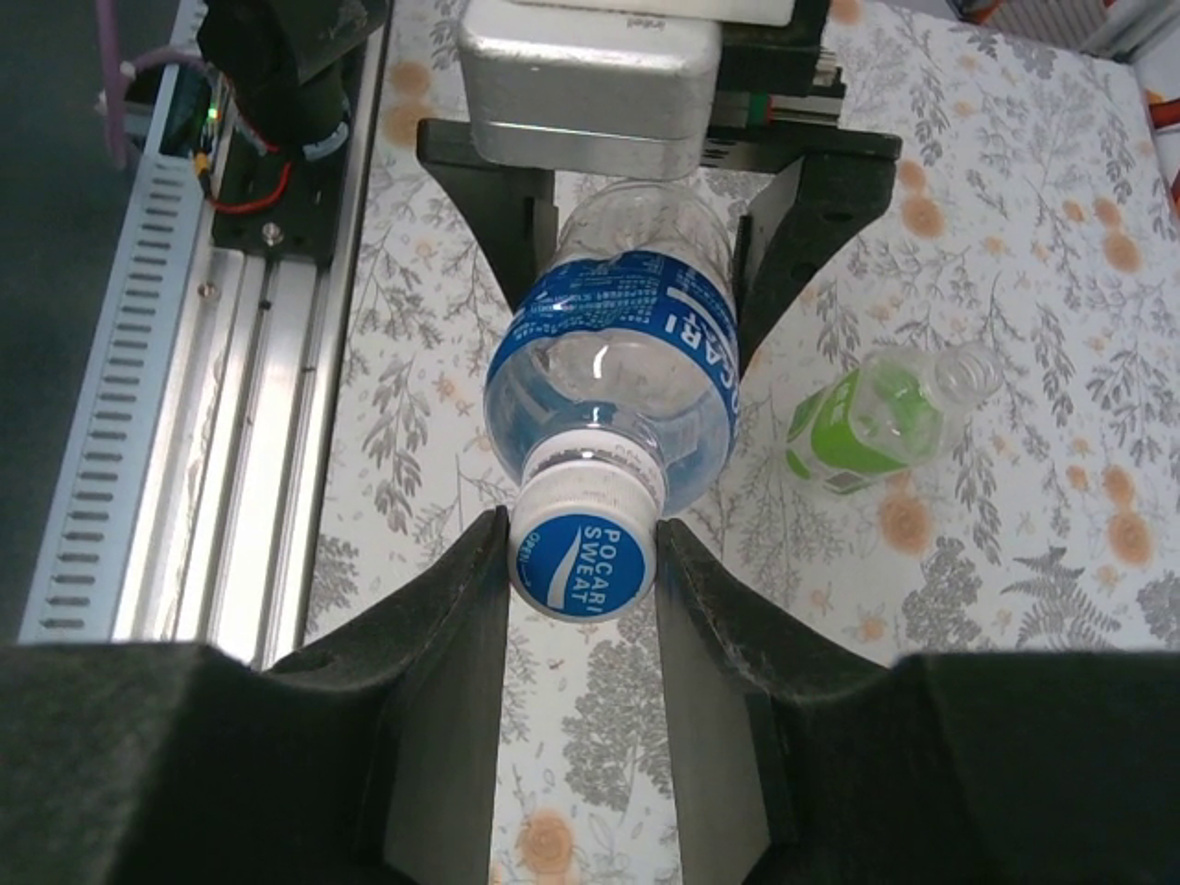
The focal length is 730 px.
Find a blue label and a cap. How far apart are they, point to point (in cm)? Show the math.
Blue label: pixel (579, 563), depth ≈ 11.5 cm
Cap: pixel (583, 517), depth ≈ 13.3 cm
Difference across the image ≈ 0.5 cm
Depth difference = 13.3 − 11.5 = 1.8 cm
Total distance = √(difference across the image² + depth difference²) = √(0.5² + 1.8²) = 1.9 cm
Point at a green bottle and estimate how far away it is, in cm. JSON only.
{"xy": [895, 413], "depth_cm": 38.0}
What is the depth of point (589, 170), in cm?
13.2
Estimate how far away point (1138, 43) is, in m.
0.753
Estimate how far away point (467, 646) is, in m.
0.082
